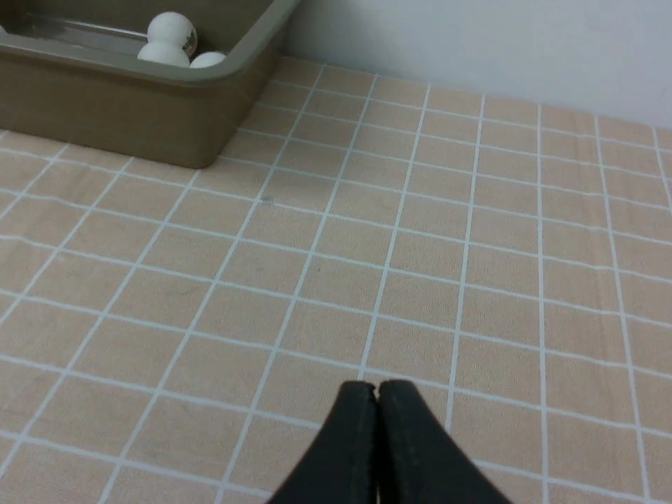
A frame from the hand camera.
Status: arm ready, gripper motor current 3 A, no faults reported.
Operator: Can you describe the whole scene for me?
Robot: A tan tiled surface with pale grid lines fills most of the view, with a plain pale wall behind it. In the top left is an olive-brown open container holding some white, rounded objects. Dark gripper fingers reach in from the bottom edge.
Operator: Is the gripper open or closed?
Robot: The gripper looks closed, with its fingers together.
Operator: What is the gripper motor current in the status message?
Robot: 3 A
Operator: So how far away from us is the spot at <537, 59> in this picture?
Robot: approx. 532 mm
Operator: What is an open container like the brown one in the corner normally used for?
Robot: Holding or storing things
